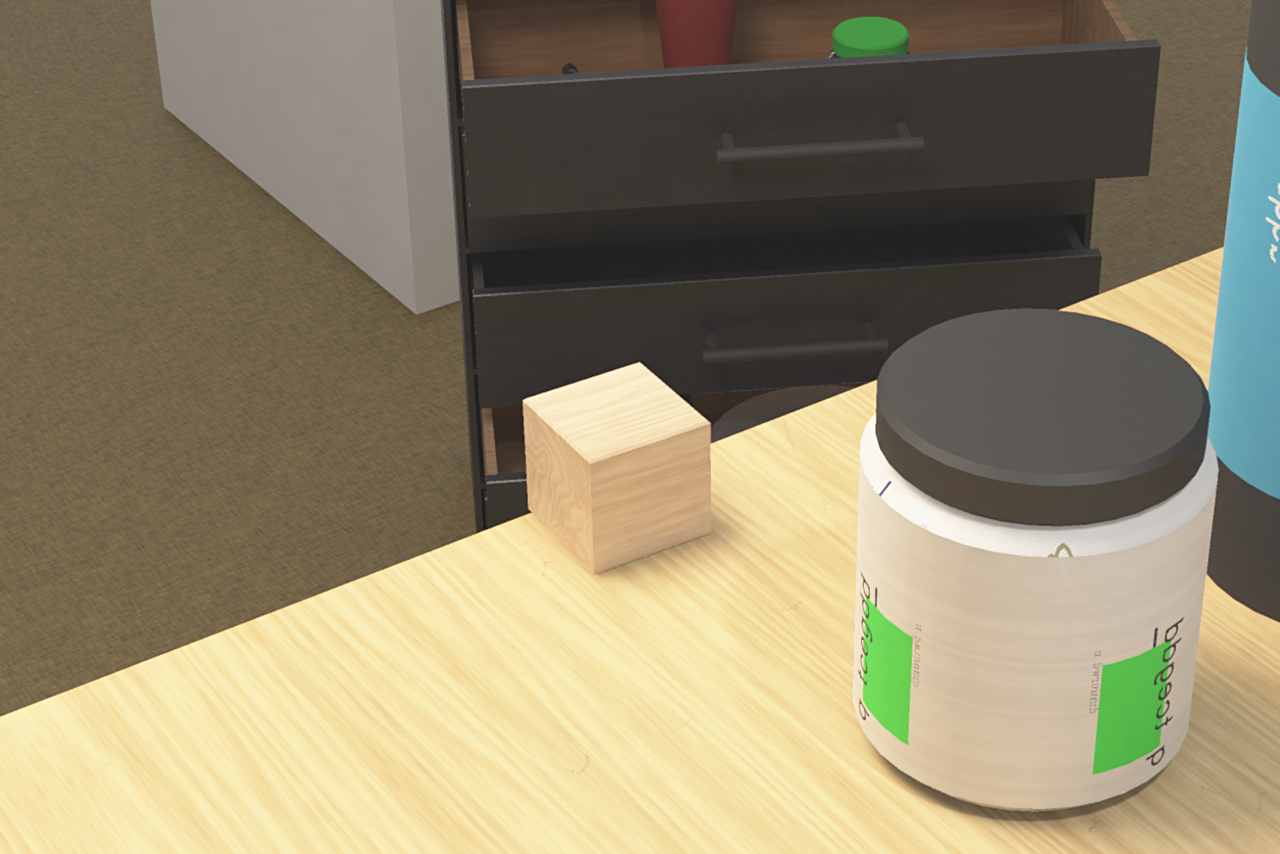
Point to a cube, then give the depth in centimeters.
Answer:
(618, 467), 75.3 centimeters

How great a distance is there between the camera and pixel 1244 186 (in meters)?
0.70

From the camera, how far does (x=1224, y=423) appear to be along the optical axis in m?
0.73

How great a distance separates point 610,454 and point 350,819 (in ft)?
0.44

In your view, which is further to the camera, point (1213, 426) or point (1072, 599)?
point (1213, 426)

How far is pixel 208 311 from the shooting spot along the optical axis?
2.75 metres

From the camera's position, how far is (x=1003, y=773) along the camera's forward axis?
664 mm

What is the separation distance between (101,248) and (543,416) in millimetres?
2187

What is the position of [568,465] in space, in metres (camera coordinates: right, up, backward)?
(-0.021, -0.011, -0.761)

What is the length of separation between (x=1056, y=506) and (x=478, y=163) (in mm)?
1311

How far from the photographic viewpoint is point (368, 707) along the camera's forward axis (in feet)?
2.36

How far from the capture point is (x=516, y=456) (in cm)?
228.0

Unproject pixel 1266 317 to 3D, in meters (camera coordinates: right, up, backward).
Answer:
(0.167, 0.029, -0.703)

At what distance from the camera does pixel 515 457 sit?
2.28 metres

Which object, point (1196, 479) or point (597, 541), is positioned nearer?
point (1196, 479)

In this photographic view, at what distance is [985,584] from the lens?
2.084 feet

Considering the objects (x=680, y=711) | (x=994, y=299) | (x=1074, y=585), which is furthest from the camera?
(x=994, y=299)

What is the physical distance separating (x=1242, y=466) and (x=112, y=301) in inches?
85.49
